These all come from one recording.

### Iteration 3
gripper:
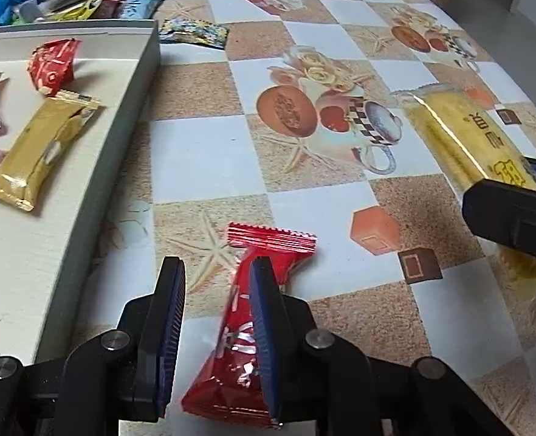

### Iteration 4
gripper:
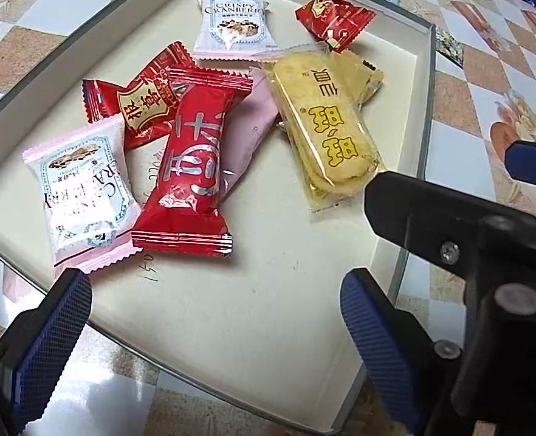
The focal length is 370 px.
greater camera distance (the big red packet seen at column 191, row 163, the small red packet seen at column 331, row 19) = small red packet
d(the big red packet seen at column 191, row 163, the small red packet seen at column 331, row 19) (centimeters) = 15.8
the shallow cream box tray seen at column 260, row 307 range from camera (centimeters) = 16.4
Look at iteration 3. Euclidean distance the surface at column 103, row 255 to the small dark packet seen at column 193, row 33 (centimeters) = 20.2
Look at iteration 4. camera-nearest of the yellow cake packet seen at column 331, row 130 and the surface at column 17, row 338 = surface at column 17, row 338
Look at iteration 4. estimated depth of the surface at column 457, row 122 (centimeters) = 25.1
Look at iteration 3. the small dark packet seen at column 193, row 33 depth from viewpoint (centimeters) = 27.5
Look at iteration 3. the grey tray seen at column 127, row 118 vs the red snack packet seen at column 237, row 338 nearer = red snack packet
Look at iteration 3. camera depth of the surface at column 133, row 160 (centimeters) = 20.5
